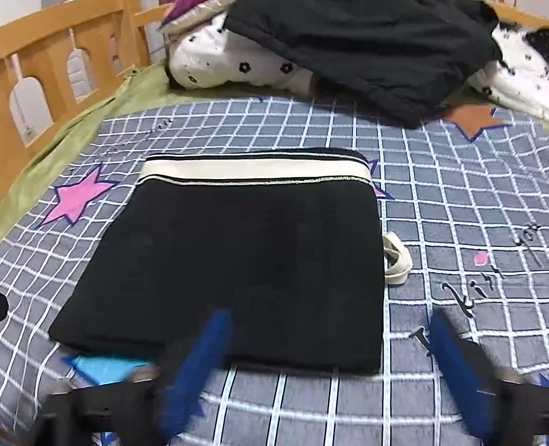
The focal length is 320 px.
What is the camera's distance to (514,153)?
16.79 inches

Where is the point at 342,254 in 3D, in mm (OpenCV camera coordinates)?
(59, 28, 270)

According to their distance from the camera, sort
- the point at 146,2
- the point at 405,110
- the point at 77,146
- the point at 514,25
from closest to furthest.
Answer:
the point at 405,110
the point at 77,146
the point at 514,25
the point at 146,2

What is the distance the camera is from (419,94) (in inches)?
18.62

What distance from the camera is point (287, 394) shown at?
22.2 centimetres

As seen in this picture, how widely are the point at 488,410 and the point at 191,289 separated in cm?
25.0

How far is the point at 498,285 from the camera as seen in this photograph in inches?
10.25

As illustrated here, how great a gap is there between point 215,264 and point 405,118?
40.9 cm

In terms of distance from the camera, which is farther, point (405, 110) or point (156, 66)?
point (156, 66)

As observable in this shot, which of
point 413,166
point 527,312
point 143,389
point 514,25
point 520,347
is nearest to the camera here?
point 143,389

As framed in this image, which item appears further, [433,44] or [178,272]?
[433,44]

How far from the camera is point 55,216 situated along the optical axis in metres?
0.458

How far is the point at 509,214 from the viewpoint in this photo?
1.082 ft

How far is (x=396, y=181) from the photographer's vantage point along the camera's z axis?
40.5 cm

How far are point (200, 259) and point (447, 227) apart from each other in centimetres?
27.8

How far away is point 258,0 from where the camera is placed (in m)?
0.551

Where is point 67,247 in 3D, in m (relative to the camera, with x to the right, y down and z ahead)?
(-0.309, 0.034, 0.390)

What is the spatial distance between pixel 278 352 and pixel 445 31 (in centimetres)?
60.2

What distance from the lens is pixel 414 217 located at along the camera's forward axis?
351 millimetres

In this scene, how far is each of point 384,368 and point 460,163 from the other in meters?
0.350

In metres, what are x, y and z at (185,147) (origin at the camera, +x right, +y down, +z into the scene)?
(-0.165, -0.134, 0.543)

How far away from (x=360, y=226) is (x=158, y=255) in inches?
8.00

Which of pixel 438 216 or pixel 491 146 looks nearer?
pixel 438 216
